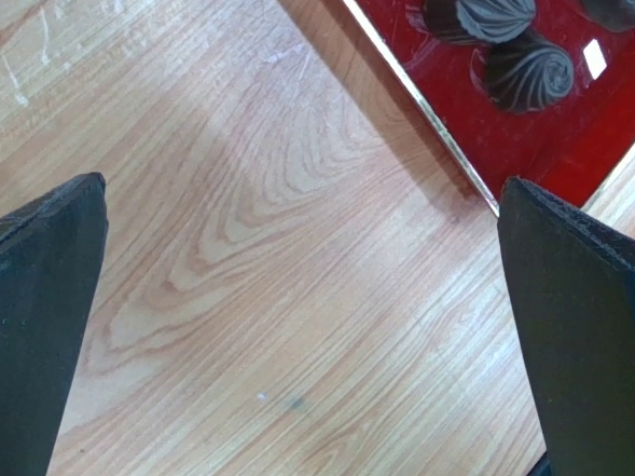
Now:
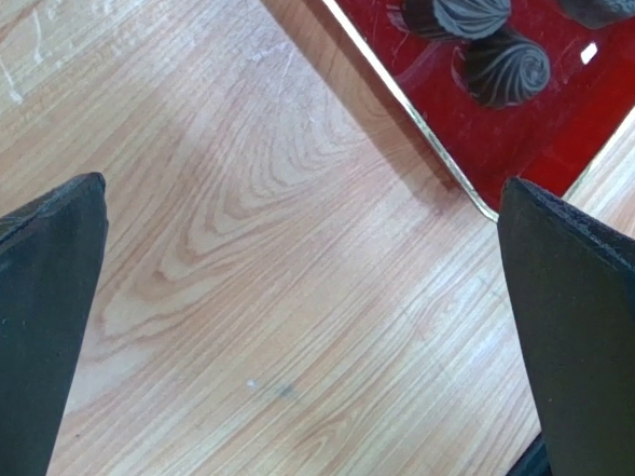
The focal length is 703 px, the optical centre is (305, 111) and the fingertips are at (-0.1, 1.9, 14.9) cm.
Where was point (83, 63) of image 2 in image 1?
[92, 64]
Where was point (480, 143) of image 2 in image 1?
[499, 149]
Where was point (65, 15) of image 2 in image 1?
[73, 14]
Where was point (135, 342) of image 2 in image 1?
[142, 355]
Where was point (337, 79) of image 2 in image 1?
[355, 82]
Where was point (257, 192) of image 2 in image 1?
[270, 200]
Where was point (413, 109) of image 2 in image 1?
[432, 114]
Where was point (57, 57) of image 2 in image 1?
[65, 58]
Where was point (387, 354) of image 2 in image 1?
[400, 366]
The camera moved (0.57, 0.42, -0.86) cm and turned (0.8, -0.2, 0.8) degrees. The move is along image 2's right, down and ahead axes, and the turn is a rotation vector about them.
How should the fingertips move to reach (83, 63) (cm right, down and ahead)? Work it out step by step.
Same point in image 1: (92, 64)
Lens distortion: small
Without the rotation = (92, 64) rotated by (-0.8, 0.2, -0.8) degrees = (94, 77)
Disparity in y = 77 − 63 = 14 px
Pixels from centre = 77 − 111 = -34 px
Depth = (focal length × move down − pixels from centre × move ahead) / disparity = (703 × 0.42 − (-34) × (-0.86)) / 14 = (295.26 − 29.24) / 14 = 266.02 / 14 = 19.0 cm
Right of the camera = (x − centre x) × depth / focal length = (83 − 305) × 19.0 / 703 = -6.0 cm
Down from the camera = (y − centre y) × depth / focal length = (63 − 111) × 19.0 / 703 = -1.3 cm
From the fingertips = (right, down, depth) − fingertips = (-6.0, -1.3, 19.0) − (-0.1, 1.9, 14.9) = (-5.9, -3.2, 4.1) cm
If I closed now, would that point be between the fingertips? no
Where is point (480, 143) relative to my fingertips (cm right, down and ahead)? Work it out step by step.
Same point in image 1: (499, 149)
Lens distortion: small
Without the rotation = (499, 149) rotated by (-0.8, 0.2, -0.8) degrees = (502, 156)
Disparity in x = 502 − 480 = 22 px
Pixels from centre = 502 − 305 = 197 px
Depth = (focal length × move right − pixels from centre × move ahead) / disparity = (703 × 0.57 − 197 × (-0.86)) / 22 = (400.71 − (-169.42)) / 22 = 570.13 / 22 = 25.9 cm
Right of the camera = (x − centre x) × depth / focal length = (480 − 305) × 25.9 / 703 = 6.4 cm
Down from the camera = (y − centre y) × depth / focal length = (143 − 111) × 25.9 / 703 = 1.2 cm
From the fingertips = (right, down, depth) − fingertips = (6.4, 1.2, 25.9) − (-0.1, 1.9, 14.9) = (6.5, -0.7, 11.0) cm
If I closed now, would that point be between the fingertips? no
